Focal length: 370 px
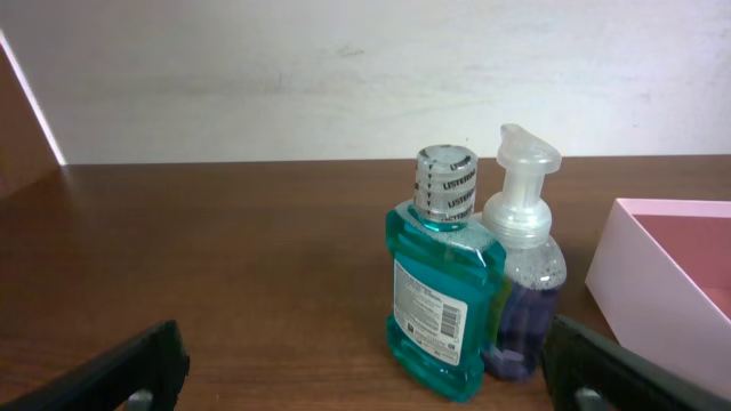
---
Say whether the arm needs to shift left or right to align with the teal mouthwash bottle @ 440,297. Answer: right
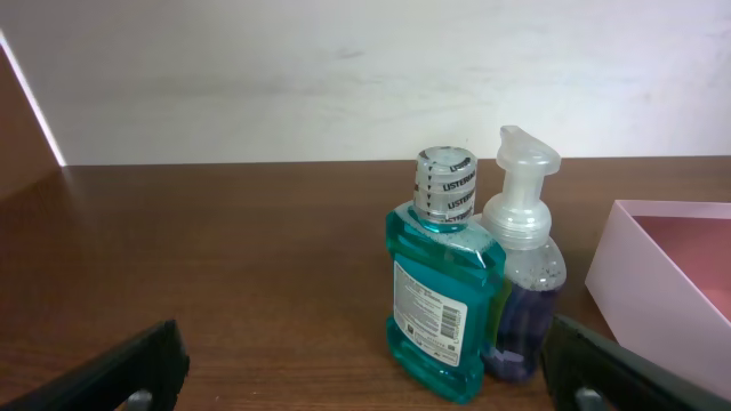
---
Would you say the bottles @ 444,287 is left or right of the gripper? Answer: right
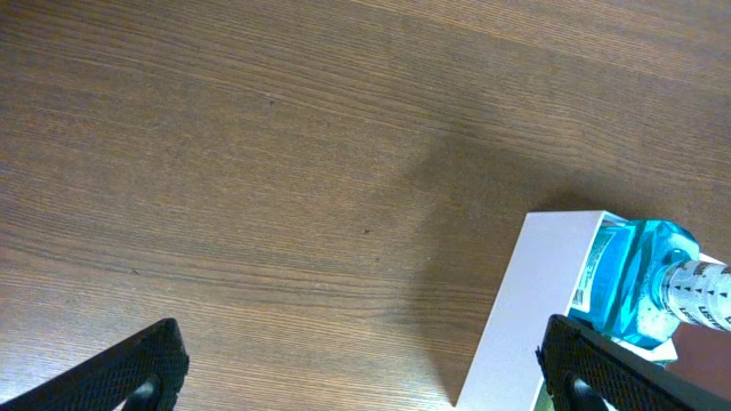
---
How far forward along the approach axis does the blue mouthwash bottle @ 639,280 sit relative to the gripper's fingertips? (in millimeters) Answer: ~101 mm
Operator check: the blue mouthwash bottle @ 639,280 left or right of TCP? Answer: right
